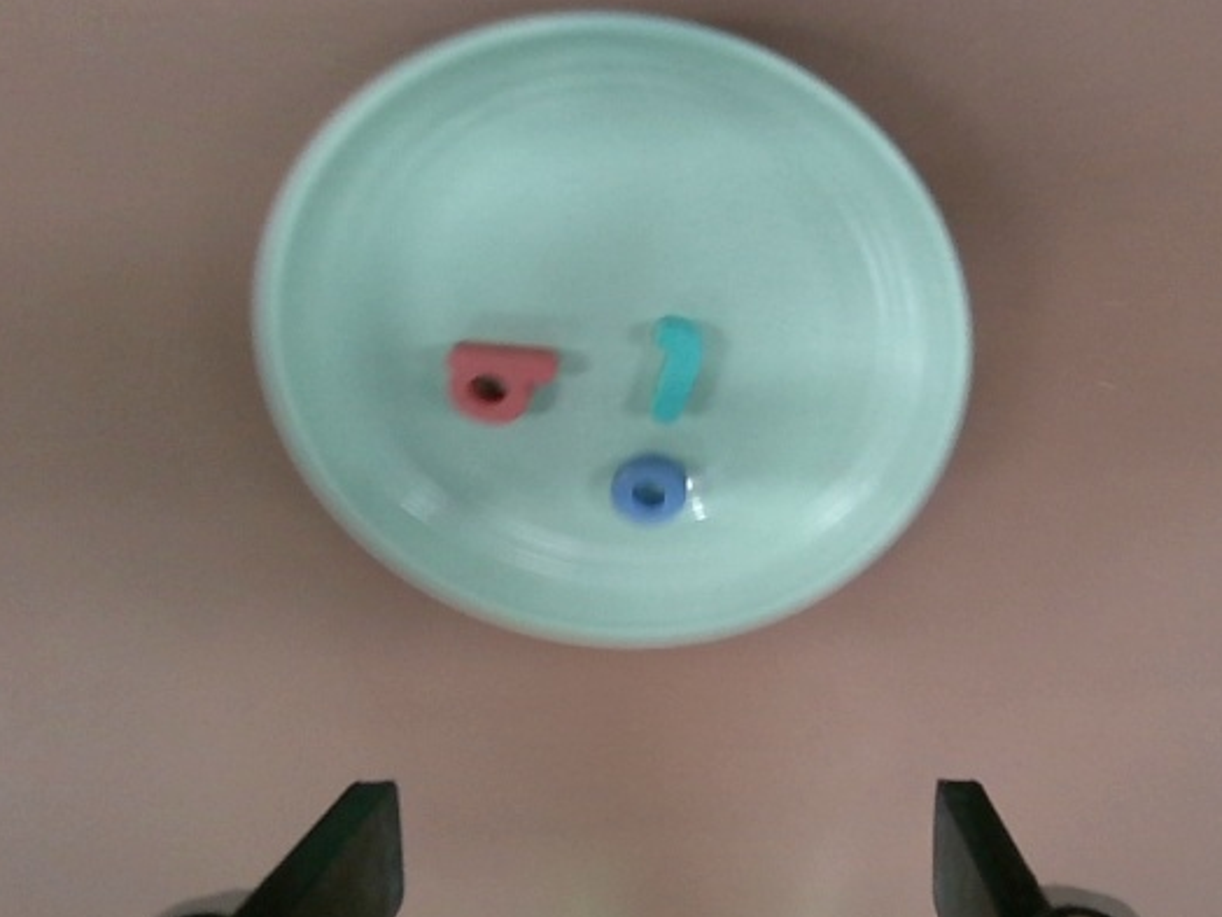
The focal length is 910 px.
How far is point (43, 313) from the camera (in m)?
0.267
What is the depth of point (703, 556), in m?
0.313
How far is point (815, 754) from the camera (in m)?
0.387
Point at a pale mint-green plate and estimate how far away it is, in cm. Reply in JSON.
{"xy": [395, 169], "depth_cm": 23.8}
